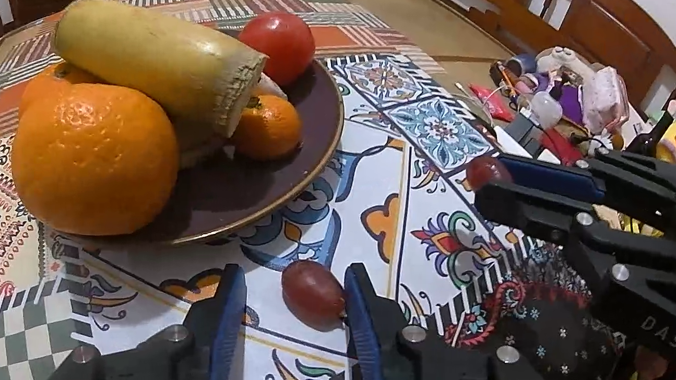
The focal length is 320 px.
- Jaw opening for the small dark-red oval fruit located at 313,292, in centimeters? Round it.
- 2 cm.
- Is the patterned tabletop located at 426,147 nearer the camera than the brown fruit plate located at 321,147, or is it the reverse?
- The brown fruit plate.
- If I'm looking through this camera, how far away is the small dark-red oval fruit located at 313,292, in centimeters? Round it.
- 11 cm.
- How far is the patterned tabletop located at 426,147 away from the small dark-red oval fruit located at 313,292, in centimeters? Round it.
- 13 cm.
